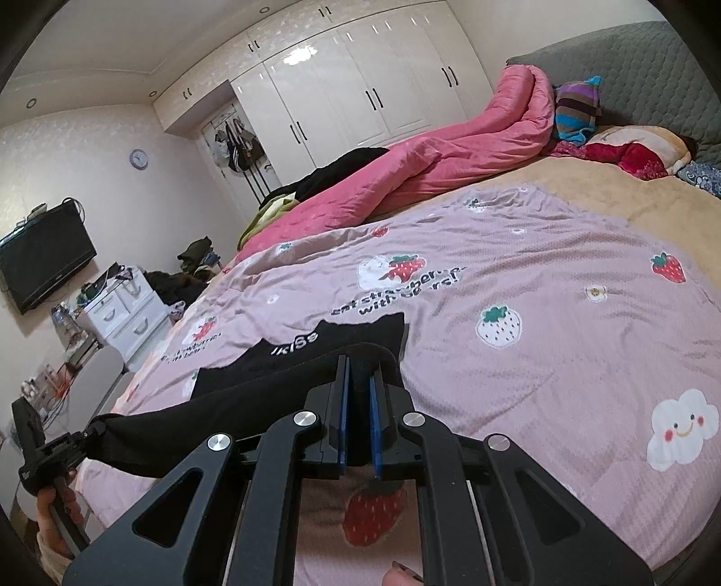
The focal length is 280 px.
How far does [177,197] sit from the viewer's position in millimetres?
2362

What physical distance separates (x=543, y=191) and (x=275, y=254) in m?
0.78

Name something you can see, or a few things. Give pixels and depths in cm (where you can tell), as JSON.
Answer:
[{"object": "wall television", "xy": [41, 253]}, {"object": "rolled pink duvet", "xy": [428, 171], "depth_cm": 95.5}, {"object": "grey headboard", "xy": [631, 68]}, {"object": "garment", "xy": [316, 343], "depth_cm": 45.0}]

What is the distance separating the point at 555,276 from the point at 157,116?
3840 millimetres

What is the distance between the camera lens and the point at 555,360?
0.771ft

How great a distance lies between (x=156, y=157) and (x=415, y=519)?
11.068 feet

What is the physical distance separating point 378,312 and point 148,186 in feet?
9.23

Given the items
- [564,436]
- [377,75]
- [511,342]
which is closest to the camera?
[564,436]

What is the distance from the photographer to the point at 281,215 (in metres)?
1.23

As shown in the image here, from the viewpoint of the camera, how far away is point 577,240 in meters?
0.34

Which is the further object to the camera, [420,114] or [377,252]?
[420,114]

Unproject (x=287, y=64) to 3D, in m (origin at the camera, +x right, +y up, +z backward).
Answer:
(-0.693, 2.261, -1.927)

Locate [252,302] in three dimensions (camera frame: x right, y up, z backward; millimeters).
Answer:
(-287, -16, -708)

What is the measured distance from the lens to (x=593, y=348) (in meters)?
0.21

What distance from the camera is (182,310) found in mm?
1630

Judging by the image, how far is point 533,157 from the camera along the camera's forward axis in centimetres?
89.9

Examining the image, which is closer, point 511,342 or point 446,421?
point 446,421

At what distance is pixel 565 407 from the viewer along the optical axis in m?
0.19
